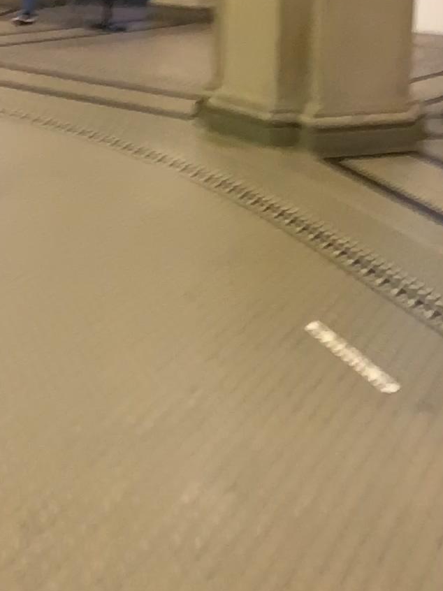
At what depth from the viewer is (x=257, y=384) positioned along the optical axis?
347 cm

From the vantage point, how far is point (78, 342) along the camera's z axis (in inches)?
147

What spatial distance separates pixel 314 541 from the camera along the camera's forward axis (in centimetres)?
266

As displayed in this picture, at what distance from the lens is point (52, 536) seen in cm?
267

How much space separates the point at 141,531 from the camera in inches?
106

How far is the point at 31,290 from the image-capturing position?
13.7 ft

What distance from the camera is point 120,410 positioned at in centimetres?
329

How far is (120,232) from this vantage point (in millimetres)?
4782
